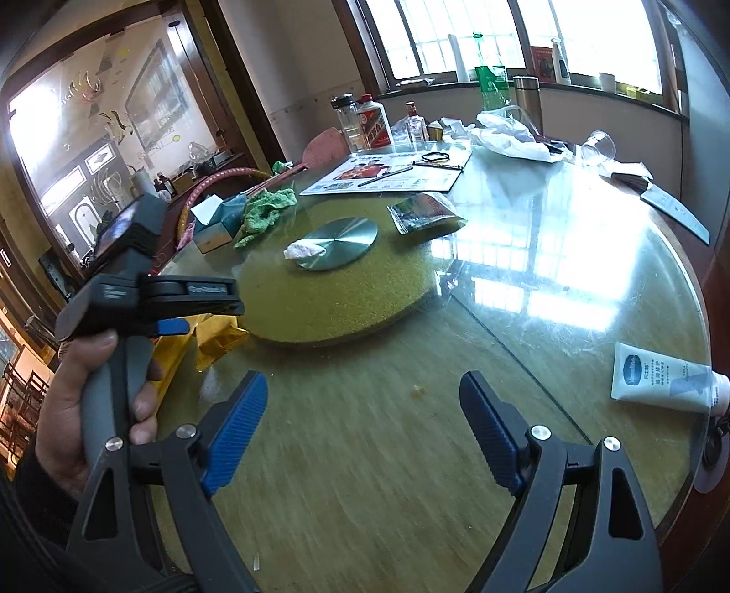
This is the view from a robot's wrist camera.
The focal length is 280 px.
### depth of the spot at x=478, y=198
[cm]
Around 37.2 centimetres.

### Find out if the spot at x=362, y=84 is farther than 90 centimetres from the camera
yes

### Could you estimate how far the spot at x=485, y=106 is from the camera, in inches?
Maybe 21.8 inches.

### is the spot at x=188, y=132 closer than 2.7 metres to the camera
yes

